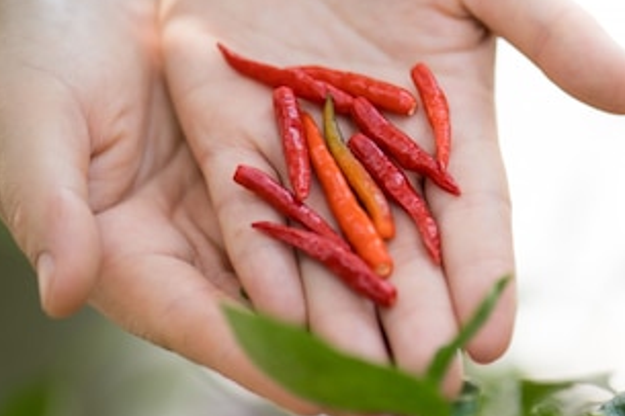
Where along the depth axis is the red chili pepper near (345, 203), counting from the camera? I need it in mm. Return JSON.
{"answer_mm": 655}
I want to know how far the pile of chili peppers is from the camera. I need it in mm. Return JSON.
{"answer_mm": 678}
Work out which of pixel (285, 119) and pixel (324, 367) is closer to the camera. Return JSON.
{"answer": "pixel (324, 367)"}
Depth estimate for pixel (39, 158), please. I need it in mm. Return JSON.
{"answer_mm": 595}
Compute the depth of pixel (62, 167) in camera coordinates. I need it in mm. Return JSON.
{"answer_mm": 594}
